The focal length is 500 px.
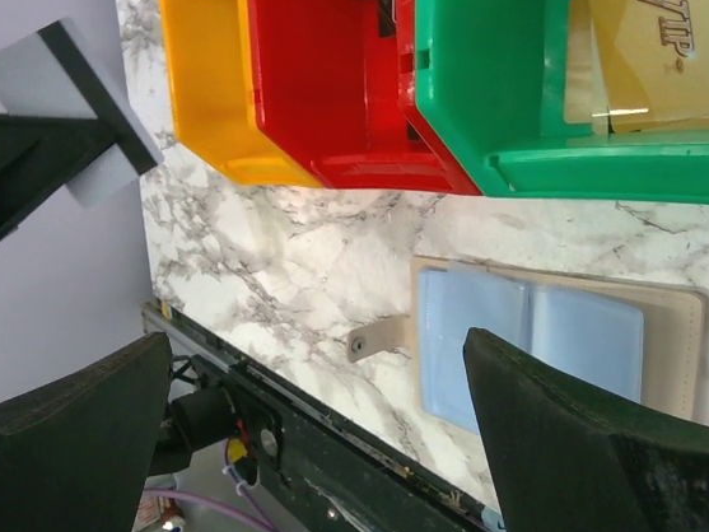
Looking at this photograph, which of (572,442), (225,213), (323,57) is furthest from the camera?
(225,213)

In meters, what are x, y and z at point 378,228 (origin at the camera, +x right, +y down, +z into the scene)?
(0.016, -0.025, 0.341)

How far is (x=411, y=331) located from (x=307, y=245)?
0.122m

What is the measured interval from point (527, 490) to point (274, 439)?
44.0 cm

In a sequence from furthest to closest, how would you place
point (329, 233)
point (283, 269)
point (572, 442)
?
point (283, 269)
point (329, 233)
point (572, 442)

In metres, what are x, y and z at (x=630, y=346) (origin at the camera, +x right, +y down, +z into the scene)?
(0.114, 0.034, 0.209)

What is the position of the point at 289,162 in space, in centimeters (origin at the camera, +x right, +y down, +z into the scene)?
(-4.0, -6.3, 30.6)

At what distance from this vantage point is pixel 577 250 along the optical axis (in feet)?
0.794

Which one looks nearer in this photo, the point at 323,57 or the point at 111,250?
the point at 323,57

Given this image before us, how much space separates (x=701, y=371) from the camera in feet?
0.693

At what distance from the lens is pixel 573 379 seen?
102mm

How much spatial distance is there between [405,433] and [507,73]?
0.822 ft

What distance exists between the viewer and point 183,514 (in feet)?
2.689

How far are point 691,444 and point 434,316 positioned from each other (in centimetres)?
24.2

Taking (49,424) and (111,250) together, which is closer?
(49,424)

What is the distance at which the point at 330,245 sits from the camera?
1.263ft

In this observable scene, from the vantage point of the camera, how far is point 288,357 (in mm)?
465

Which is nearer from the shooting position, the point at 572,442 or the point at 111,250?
the point at 572,442

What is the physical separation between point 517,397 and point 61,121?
261 mm

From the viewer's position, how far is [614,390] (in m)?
0.220

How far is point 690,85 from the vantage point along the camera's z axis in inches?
7.39

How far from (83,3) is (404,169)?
61.4 centimetres

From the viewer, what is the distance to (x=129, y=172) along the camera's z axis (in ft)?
0.912
